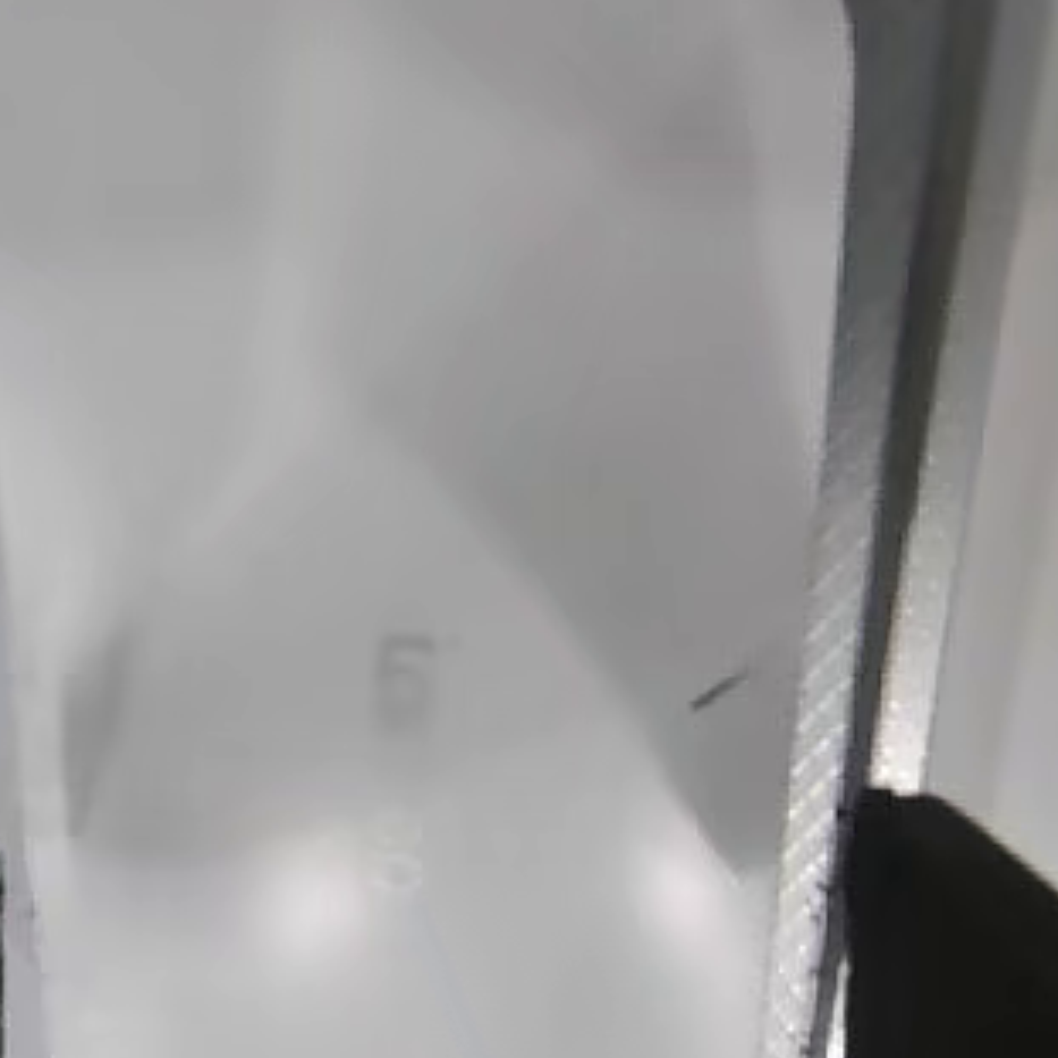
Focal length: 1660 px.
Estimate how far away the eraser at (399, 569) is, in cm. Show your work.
True span ≈ 6.3 cm
Endpoints: (8, 569), (807, 569)
Apparent span = 807 − 8 = 799 px
Distance = focal length × true span ÷ apparent span = 1660 × 6.3 ÷ 799 = 13.1 cm
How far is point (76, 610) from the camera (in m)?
0.13
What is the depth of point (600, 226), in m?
0.12
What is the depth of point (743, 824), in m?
0.14
